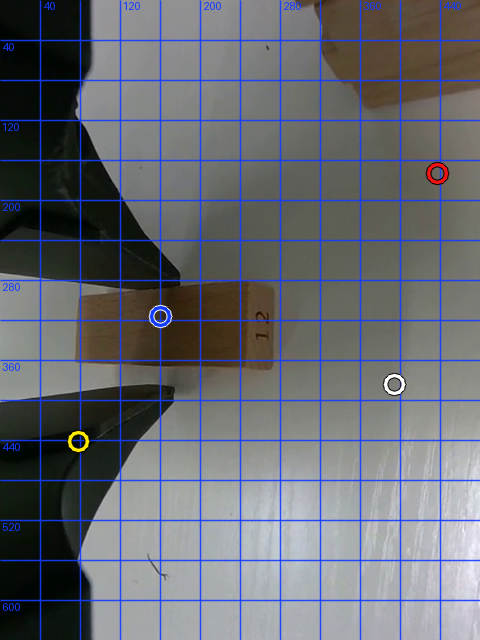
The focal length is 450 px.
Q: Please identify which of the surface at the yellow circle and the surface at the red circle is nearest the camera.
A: surface at the yellow circle
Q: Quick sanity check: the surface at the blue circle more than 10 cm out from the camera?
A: yes
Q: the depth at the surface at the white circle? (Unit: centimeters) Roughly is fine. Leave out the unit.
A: 11
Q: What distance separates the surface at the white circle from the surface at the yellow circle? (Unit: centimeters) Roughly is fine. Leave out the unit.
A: 8
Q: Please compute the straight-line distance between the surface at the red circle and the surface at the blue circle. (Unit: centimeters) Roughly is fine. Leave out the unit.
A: 9
